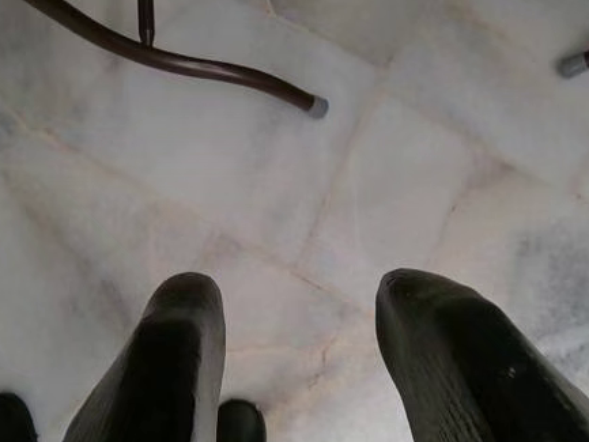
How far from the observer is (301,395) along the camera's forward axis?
648mm

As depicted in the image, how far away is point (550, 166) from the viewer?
0.73 metres

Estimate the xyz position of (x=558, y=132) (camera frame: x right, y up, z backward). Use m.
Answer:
(0.333, 0.111, -0.737)

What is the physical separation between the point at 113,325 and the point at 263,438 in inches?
8.93

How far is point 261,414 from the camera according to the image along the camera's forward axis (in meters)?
0.64

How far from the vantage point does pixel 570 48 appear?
767 mm

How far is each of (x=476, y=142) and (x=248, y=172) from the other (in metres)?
0.29

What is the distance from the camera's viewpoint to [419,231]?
698mm

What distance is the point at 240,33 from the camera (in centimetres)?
75.1

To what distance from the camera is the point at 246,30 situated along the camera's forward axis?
75.2 cm

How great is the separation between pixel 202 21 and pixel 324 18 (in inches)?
6.51

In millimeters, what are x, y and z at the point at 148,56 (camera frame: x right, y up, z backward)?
(-156, 175, -584)

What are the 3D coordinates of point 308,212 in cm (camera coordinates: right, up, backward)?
(1.6, 0.9, -69.7)

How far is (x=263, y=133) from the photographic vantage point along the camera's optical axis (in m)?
0.72

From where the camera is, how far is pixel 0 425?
0.60m

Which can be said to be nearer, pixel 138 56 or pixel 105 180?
pixel 138 56

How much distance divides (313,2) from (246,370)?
19.61 inches

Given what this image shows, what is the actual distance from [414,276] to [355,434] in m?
0.58

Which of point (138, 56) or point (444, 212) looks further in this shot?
point (444, 212)

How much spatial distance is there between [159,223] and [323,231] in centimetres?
20.6
